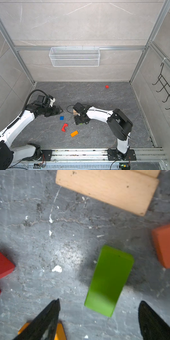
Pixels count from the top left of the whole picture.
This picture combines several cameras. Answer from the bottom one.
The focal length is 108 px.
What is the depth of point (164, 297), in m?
0.106
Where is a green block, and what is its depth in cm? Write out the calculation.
Location: (109, 279)
Endpoints: (93, 275), (123, 287)
Size in pixels = sqrt((123 - 93)^2 + (287 - 275)^2) = 32 px
Real size ≈ 2.8 cm
Depth = focal length * real size / size in pixels = 108 * 2.8 / 32 = 9.4 cm
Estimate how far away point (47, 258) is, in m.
0.121
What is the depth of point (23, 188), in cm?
10.8
